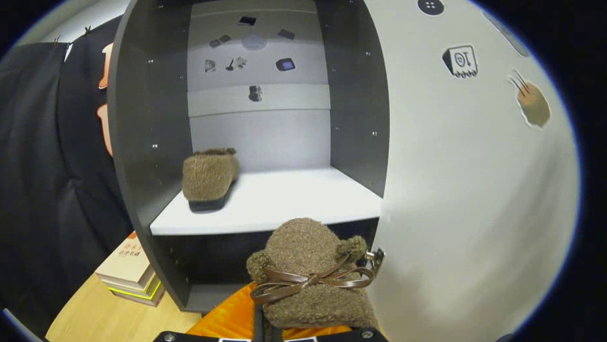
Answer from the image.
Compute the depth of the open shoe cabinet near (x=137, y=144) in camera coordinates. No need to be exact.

20 cm

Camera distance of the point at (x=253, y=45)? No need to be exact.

42 cm

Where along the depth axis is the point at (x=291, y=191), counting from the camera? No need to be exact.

36 cm

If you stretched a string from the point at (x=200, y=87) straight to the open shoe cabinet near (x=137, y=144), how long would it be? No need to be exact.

29 cm

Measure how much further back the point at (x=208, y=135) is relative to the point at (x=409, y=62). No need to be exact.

27 cm

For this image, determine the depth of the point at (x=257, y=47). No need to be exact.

42 cm

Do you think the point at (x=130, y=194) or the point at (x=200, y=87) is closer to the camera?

the point at (x=130, y=194)

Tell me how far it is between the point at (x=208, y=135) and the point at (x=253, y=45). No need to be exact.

28 cm

